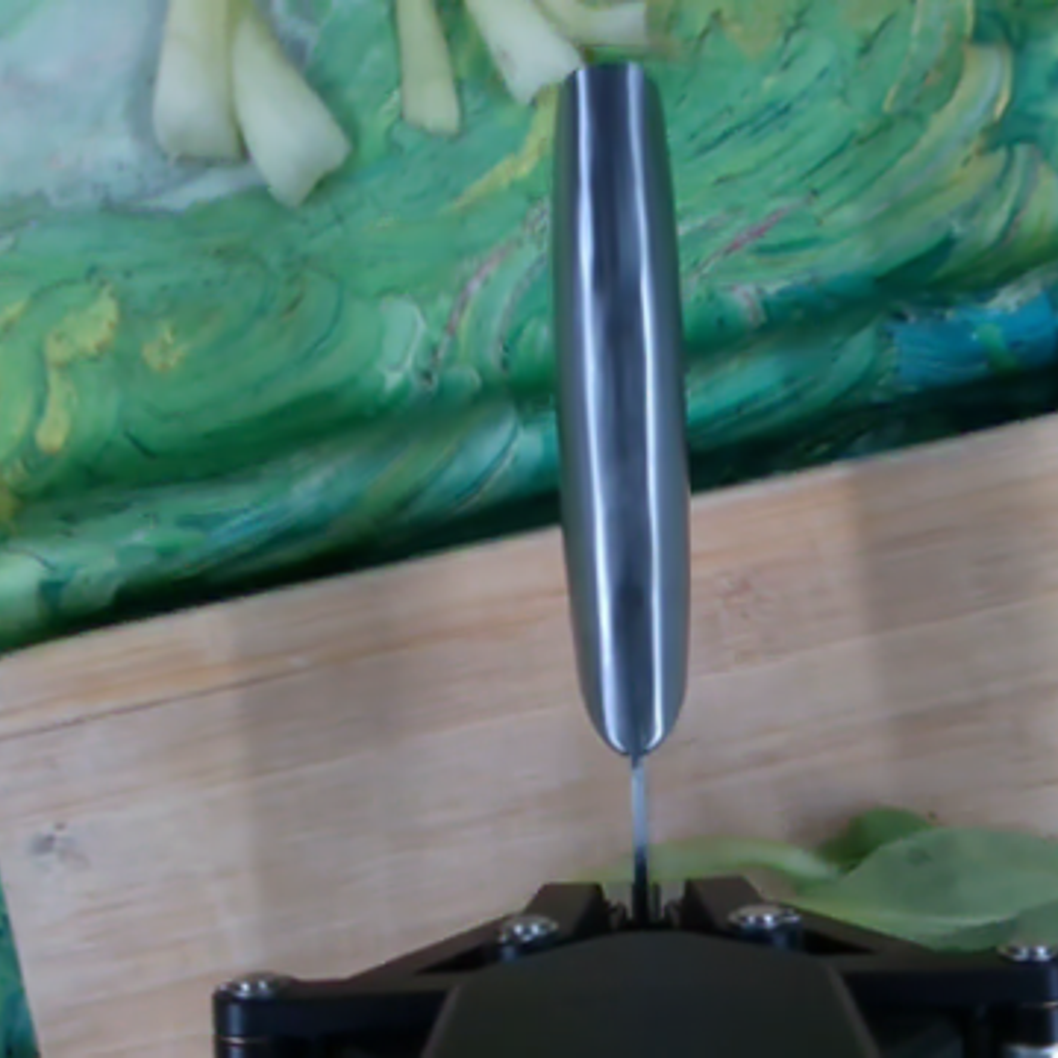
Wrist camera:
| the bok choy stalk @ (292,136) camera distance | 32 cm |
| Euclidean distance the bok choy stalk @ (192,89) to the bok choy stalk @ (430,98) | 6 cm |
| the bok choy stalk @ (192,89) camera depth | 32 cm |
